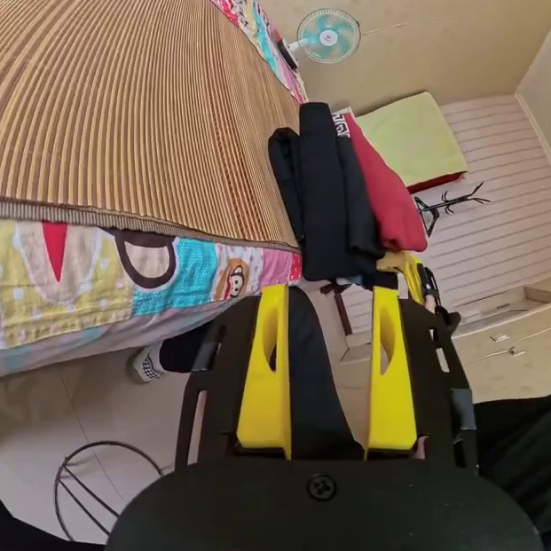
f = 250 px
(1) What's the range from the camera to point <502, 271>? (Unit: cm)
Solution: About 217 centimeters from the camera.
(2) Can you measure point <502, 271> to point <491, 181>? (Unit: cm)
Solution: Looks like 113 centimeters.
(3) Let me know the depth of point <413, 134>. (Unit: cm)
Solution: Looks like 226 centimeters.
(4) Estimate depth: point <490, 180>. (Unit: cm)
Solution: The camera is 217 centimeters from point <490, 180>.
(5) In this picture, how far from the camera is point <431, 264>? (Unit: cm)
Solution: Point <431, 264> sits about 247 centimeters away.
